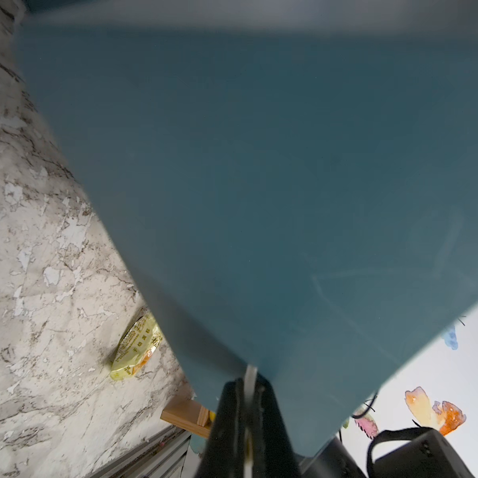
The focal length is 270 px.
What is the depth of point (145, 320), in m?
0.304
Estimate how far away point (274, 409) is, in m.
0.080
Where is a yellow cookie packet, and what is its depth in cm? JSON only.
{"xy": [143, 335], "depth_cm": 29.5}
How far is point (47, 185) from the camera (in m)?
0.191
